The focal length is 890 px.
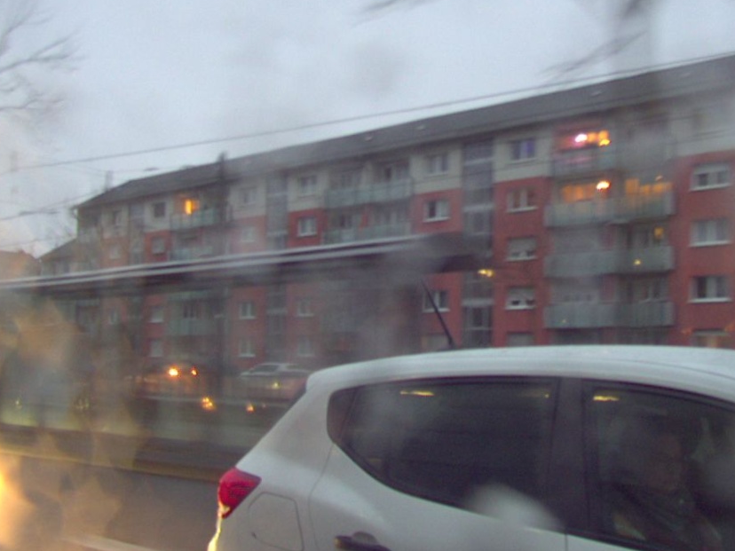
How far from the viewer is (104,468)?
11.3 m

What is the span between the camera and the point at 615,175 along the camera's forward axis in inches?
1813

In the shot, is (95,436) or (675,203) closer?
(95,436)

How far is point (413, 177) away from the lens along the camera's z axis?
2122 inches

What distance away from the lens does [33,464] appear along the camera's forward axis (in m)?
11.7

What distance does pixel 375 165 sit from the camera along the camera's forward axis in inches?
2226

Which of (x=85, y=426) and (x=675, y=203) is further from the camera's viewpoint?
(x=675, y=203)

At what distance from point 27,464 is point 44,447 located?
0.90m

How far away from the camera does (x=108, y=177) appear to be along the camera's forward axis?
110 feet

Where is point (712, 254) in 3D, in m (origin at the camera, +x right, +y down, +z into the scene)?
(16.29, -0.93, 42.27)

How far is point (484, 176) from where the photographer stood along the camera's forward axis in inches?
2114

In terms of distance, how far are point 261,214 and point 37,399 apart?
4698 centimetres

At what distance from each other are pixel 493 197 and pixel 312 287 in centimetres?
4046

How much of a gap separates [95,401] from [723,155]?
118 feet

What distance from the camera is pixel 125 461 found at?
11.3 metres

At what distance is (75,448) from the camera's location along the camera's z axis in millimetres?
12396

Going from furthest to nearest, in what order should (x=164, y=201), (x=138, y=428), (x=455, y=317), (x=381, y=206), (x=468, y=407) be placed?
(x=164, y=201) > (x=381, y=206) > (x=455, y=317) > (x=138, y=428) > (x=468, y=407)

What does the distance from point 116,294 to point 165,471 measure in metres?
5.66

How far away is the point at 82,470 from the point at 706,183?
3863 cm

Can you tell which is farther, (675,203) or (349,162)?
(349,162)

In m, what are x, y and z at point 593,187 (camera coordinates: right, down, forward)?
(12.06, -4.51, 47.86)

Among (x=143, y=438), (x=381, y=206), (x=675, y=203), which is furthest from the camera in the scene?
(x=381, y=206)

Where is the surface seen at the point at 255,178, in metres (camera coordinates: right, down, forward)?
(-7.84, -6.53, 62.41)
